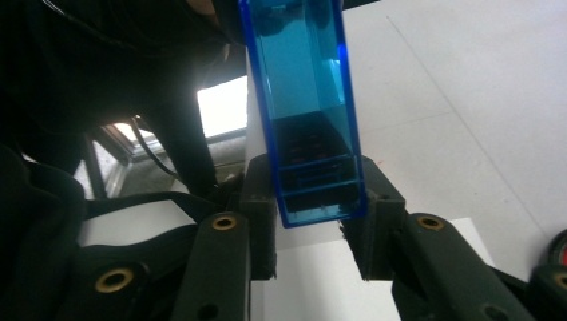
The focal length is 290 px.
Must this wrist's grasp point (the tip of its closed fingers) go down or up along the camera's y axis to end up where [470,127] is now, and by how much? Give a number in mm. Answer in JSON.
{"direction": "up", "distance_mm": 34}

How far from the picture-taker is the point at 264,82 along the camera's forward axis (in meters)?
0.078

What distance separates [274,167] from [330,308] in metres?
0.142

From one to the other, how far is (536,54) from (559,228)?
185 mm

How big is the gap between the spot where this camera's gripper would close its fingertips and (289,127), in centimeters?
3.4

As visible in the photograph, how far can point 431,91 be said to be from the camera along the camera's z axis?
0.279 m

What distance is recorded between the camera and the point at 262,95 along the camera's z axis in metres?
0.078

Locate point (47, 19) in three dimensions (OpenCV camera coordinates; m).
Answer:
(-0.216, -0.129, 0.265)

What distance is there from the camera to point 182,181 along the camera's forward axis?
0.466 m

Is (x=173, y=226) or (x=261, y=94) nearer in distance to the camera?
(x=261, y=94)

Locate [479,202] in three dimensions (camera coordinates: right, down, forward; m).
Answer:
(0.137, 0.030, 0.201)

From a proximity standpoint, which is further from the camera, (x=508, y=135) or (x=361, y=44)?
(x=361, y=44)

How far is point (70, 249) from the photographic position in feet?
0.749

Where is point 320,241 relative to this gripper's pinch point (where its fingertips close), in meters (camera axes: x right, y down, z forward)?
(0.019, 0.053, 0.102)

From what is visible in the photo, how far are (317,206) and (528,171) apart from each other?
0.208 meters

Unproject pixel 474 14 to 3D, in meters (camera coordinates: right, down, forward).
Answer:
(0.223, -0.171, 0.337)

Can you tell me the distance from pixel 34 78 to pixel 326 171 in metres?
0.346

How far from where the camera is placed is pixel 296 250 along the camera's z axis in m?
0.214

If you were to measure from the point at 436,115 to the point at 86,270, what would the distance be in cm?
31.6

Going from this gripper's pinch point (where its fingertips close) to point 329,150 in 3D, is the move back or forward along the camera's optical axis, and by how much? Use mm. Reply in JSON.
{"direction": "back", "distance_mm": 33}

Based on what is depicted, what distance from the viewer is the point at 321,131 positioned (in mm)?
82

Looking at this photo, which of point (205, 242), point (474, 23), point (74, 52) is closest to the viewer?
point (205, 242)

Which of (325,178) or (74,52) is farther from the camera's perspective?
(74,52)

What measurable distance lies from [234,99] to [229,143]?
0.319 m

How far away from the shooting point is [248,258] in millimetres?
60

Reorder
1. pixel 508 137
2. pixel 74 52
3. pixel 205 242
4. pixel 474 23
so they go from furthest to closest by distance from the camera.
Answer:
pixel 474 23
pixel 74 52
pixel 508 137
pixel 205 242

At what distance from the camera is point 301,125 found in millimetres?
83
